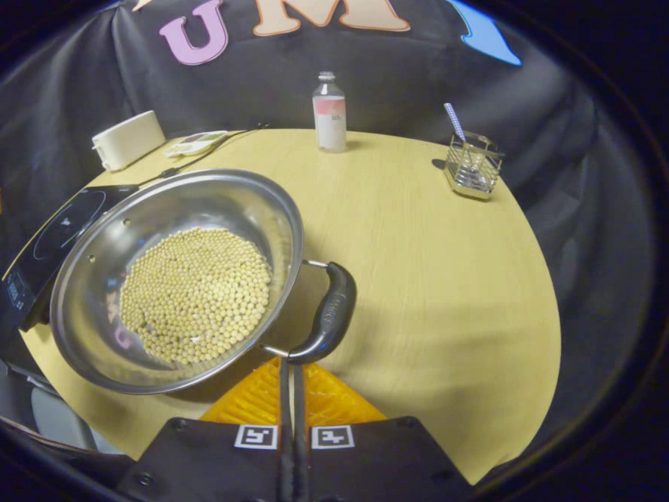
Of the point at (101, 366) and the point at (429, 118), is the latter farther from the camera? Reply YES or NO. YES
Of the point at (136, 146) and the point at (106, 251), is the latter farther from the camera? Reply YES or NO. NO
Of the point at (182, 238) and the point at (369, 319), is the latter farther from the camera? Reply YES or NO. NO
Please report the distance between the lens and the point at (434, 297). Somewhere near 22 centimeters.
how far away is the point at (429, 118) from the point at (136, 146) Around 80 centimeters, point to point.
Please estimate how far the point at (369, 319) lies from the point at (101, 366). About 24 centimeters apart.
I want to know how far the point at (434, 297) is from the point at (182, 238). They're about 29 centimeters apart.
